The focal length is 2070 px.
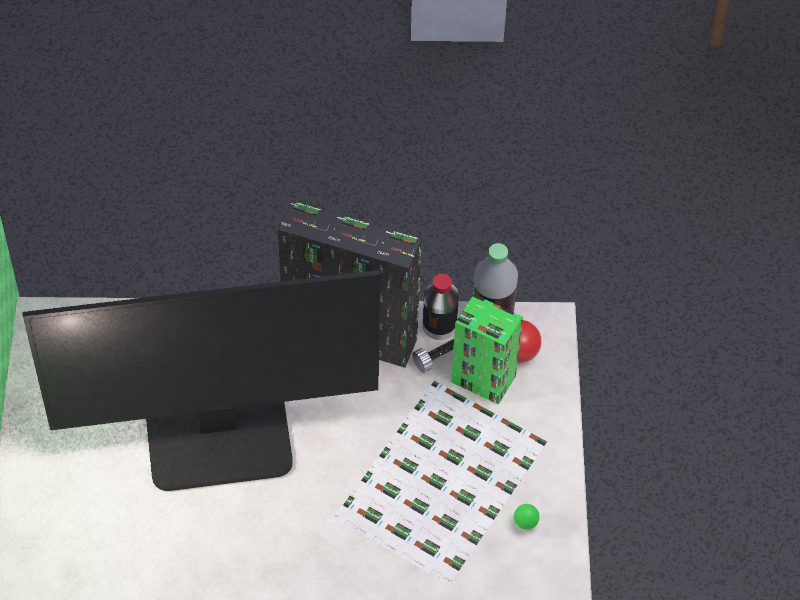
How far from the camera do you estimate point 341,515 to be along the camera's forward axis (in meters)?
3.189

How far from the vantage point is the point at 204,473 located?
10.551 feet

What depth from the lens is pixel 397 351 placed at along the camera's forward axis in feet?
10.862

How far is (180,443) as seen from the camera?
3.246 metres

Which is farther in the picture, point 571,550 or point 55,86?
point 55,86

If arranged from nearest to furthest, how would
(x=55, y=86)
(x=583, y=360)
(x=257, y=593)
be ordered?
1. (x=257, y=593)
2. (x=583, y=360)
3. (x=55, y=86)

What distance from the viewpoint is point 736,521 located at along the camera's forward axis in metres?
3.943

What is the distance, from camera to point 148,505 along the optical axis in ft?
10.479

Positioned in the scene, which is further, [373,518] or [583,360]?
[583,360]

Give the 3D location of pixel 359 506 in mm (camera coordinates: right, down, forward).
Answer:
(-63, 319, 3199)

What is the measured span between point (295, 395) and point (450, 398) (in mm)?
272

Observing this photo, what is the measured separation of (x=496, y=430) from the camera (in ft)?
10.760

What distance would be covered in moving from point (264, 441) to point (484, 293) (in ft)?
1.369

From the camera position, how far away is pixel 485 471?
323.7 cm

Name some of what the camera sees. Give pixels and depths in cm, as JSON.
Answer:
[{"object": "box", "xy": [486, 349], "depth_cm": 319.8}]

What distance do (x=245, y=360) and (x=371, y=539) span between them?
1.126 feet

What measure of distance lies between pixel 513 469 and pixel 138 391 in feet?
1.964

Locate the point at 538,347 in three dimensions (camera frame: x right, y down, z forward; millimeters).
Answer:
(222, 76, 3319)
